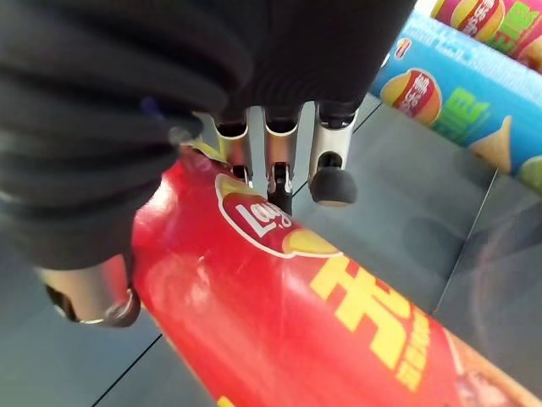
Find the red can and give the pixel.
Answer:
(279,314)

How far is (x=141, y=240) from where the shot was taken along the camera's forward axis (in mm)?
95

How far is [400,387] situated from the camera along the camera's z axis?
2.56 inches

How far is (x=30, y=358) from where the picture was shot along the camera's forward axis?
0.838 ft

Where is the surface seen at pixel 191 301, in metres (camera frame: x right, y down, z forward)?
(-0.021, 0.027, 0.084)

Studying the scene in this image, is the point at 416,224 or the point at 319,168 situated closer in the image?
the point at 319,168

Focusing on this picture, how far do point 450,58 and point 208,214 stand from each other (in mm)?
191

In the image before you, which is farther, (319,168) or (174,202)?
(319,168)

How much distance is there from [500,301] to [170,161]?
250 millimetres

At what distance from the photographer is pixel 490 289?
0.702 feet

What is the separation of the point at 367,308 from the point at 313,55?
0.07 meters

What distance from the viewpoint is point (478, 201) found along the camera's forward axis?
1.315 feet

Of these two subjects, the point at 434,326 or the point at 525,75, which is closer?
the point at 434,326

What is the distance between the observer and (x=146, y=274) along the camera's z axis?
0.300ft

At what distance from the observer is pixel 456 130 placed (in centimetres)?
18.8

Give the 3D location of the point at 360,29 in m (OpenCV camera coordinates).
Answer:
(0.023, -0.042, 0.060)

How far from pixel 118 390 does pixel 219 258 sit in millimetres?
254

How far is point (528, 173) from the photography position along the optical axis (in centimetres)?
17.2
